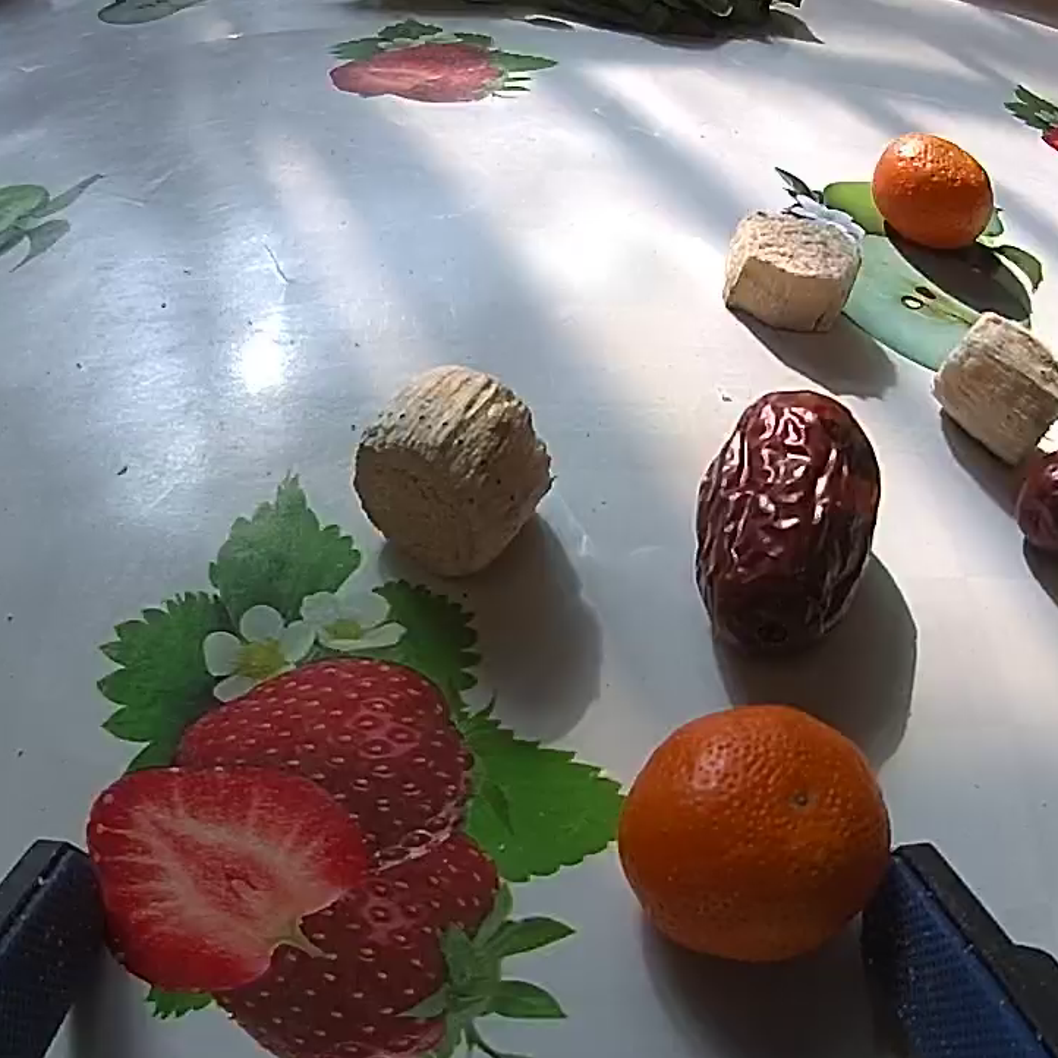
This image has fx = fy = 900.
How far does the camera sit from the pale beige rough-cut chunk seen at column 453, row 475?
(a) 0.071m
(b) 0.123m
(b)
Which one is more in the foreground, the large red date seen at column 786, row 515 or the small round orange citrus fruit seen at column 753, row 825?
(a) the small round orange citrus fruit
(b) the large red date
(a)
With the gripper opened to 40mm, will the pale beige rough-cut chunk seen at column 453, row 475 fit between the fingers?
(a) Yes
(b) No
(a)
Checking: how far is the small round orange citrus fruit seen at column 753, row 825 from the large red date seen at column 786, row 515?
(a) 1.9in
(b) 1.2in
(a)
